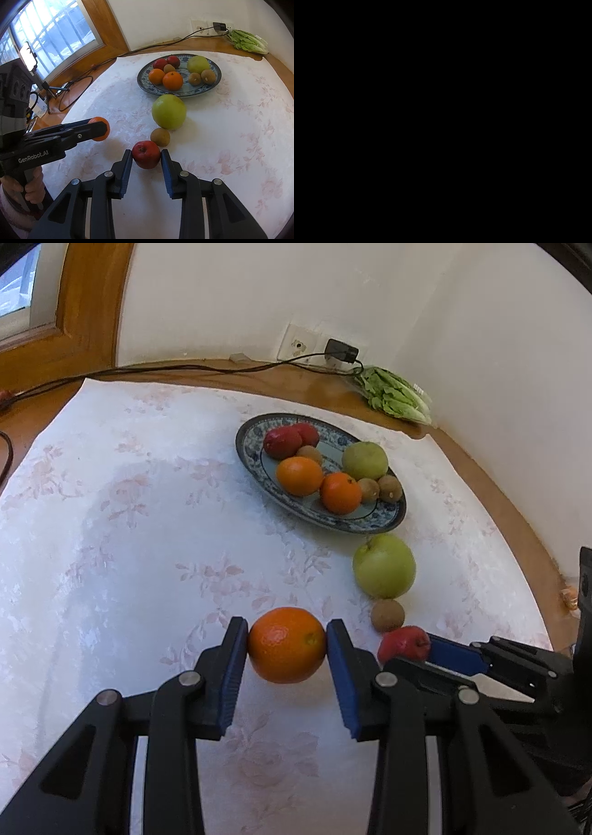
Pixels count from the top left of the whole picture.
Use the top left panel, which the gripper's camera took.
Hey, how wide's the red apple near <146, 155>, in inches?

About 1.2 inches.

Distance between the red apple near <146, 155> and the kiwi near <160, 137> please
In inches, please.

About 1.3 inches.

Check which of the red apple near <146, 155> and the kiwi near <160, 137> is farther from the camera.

The kiwi.

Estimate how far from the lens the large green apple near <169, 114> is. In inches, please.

About 5.0 inches.

